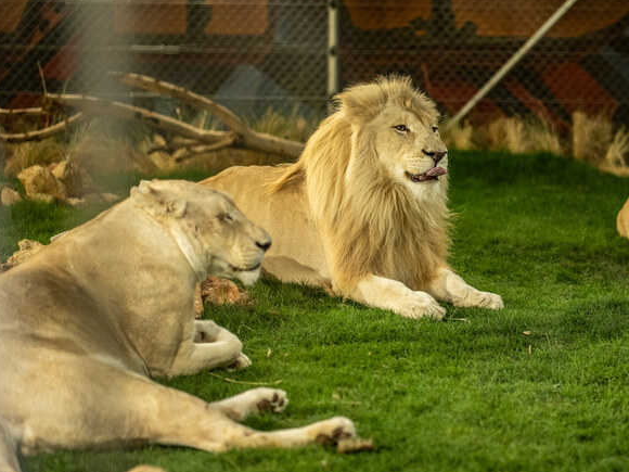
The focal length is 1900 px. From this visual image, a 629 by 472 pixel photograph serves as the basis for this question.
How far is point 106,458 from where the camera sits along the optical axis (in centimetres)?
537

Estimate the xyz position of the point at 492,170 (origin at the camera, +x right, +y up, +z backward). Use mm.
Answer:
(1591, 580, -16937)

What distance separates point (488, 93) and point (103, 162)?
20.3ft

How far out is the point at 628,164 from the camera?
1898cm

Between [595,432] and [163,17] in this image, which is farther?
[163,17]

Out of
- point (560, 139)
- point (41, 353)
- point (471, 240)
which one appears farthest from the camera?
point (560, 139)

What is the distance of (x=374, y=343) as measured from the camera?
7949mm

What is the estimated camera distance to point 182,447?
553cm

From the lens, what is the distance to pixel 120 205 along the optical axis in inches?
256

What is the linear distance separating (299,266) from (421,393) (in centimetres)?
314

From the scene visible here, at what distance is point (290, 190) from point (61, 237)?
3.32 m

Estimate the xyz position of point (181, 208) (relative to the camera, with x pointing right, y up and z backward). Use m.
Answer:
(-0.43, 0.09, -6.17)

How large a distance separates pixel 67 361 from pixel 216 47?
15.1 m

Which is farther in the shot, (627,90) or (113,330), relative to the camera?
(627,90)

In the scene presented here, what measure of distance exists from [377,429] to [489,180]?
1069 centimetres

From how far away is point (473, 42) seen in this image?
20515 mm

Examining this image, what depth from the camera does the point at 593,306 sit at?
30.5ft

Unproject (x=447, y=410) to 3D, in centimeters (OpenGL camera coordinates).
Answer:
(45, -59, -643)

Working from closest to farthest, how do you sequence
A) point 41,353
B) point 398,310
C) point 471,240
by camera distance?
1. point 41,353
2. point 398,310
3. point 471,240

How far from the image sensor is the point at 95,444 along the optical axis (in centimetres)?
532

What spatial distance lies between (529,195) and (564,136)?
17.4 feet

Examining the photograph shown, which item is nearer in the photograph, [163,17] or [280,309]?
[280,309]

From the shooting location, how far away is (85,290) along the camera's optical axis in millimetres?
6020
